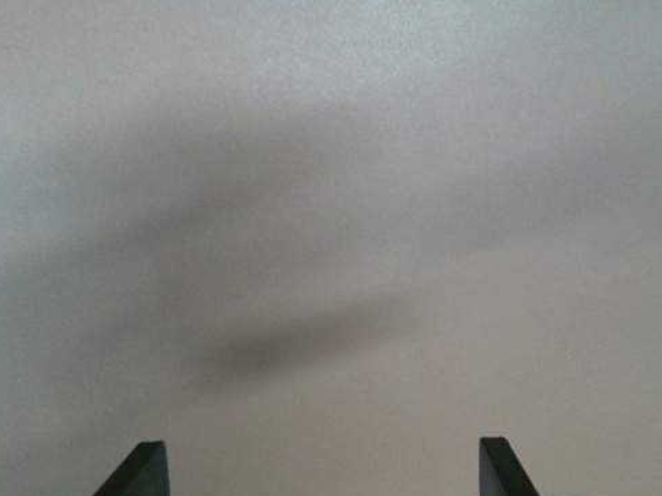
* **the spot at (147, 178) distance from viewpoint:** 261 mm
* **est. distance the spot at (568, 15) to the spot at (413, 461):** 258 mm
* **camera depth of the spot at (568, 15):** 245 mm
* **closer to viewer the spot at (323, 452) vs the spot at (157, 130):** the spot at (157, 130)
* **estimated depth of the spot at (286, 339):** 289 mm
* **estimated depth of the spot at (413, 461):** 316 mm
